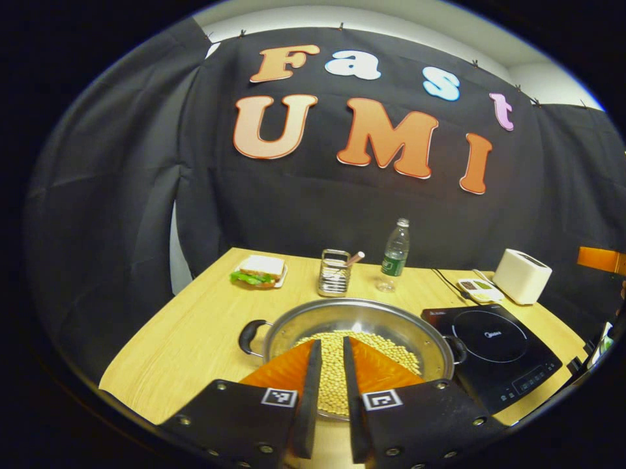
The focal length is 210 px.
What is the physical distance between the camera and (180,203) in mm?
707

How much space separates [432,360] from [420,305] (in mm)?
258

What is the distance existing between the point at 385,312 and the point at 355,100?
0.774m

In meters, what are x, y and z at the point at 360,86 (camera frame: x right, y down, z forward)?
(0.163, -0.638, 0.585)

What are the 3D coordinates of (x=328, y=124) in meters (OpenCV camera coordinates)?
(0.046, -0.455, 0.657)

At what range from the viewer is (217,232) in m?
0.877

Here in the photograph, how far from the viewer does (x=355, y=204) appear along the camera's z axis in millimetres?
753

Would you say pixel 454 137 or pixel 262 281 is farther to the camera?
pixel 454 137

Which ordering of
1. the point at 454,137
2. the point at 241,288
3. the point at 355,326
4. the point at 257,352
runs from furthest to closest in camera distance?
the point at 454,137, the point at 241,288, the point at 355,326, the point at 257,352

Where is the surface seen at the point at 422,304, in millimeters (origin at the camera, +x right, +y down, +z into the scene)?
(286, 212, 469)

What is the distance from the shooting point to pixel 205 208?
800 mm

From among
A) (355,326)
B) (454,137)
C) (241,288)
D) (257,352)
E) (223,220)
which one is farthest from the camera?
(223,220)

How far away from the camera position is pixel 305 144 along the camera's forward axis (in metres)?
0.693

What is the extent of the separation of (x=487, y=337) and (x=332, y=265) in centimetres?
41.0

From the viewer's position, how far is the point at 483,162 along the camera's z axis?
0.613 metres

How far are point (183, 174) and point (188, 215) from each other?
19.2 cm

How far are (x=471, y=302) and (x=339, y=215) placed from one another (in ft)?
1.885

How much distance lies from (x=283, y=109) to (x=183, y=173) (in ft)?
1.586

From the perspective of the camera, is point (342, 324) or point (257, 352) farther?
point (342, 324)

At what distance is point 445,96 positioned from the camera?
534 mm

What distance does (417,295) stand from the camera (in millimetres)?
516

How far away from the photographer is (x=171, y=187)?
0.658m

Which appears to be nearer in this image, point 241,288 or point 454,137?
point 241,288
